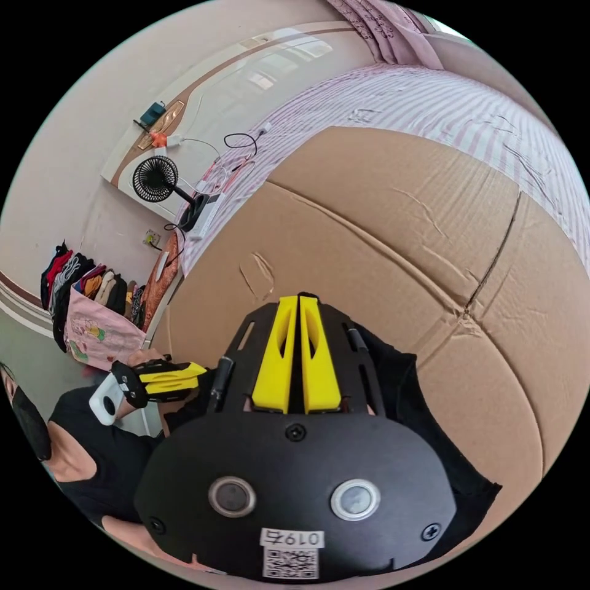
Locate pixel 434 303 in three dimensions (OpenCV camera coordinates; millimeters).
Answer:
(183, 7, 185)

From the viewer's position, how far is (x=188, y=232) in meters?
0.743

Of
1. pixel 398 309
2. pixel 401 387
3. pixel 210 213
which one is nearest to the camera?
pixel 401 387

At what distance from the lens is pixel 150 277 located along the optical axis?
1176 mm

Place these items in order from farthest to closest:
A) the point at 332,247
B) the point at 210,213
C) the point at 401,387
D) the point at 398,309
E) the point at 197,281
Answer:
1. the point at 210,213
2. the point at 197,281
3. the point at 332,247
4. the point at 398,309
5. the point at 401,387

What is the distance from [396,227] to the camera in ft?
0.780

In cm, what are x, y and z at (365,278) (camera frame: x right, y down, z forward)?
(10.4, -2.9, 24.7)

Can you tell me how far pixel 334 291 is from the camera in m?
0.268

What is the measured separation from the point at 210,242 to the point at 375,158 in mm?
596

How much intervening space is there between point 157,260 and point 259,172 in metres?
1.215

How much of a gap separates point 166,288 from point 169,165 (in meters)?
0.688

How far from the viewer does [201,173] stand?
34.52 inches

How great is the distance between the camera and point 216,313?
413 millimetres

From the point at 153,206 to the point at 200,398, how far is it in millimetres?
1294

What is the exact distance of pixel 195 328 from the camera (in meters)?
0.449

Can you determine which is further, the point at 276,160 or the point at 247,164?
the point at 247,164

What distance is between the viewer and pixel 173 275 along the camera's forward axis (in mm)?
843

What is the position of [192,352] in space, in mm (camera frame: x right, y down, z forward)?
(-298, 156, 426)

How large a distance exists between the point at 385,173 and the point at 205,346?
22.86 inches

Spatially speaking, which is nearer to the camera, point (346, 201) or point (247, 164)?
point (346, 201)

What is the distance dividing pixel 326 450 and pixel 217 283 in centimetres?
48.1

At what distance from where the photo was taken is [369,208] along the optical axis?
0.273 m

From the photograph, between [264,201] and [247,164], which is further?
[247,164]
